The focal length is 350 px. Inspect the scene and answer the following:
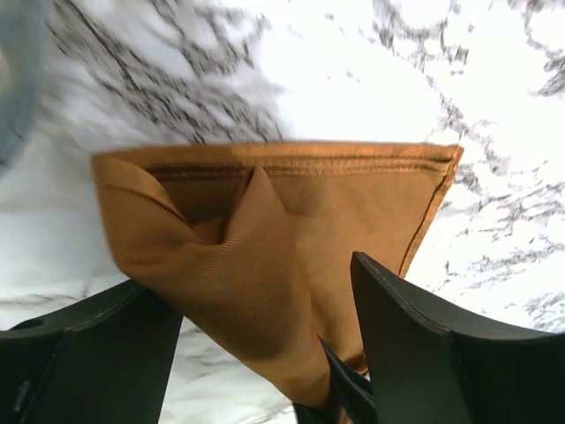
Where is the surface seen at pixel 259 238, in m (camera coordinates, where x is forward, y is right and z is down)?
(0.115, -0.008, 0.007)

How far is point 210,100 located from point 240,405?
0.220 meters

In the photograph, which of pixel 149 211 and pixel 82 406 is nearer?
pixel 82 406

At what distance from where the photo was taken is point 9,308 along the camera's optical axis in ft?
0.436

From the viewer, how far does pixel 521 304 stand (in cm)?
36.0

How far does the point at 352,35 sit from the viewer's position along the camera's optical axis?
0.406 feet

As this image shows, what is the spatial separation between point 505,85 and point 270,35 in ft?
0.411

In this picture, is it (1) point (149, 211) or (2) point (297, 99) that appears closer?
(1) point (149, 211)

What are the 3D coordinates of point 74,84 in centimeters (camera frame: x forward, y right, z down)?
(10.0, -6.1, -3.8)

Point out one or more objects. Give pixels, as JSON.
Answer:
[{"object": "napkin", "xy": [290, 220]}]

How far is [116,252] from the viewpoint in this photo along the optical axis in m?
0.098

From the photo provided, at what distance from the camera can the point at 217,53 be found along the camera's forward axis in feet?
0.361

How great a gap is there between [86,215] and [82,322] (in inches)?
2.36

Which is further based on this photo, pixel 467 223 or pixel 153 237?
pixel 467 223

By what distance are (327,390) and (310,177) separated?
115 millimetres

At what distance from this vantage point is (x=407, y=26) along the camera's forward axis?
0.426 ft

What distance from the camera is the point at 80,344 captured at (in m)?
0.070

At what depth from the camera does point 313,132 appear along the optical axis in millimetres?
141
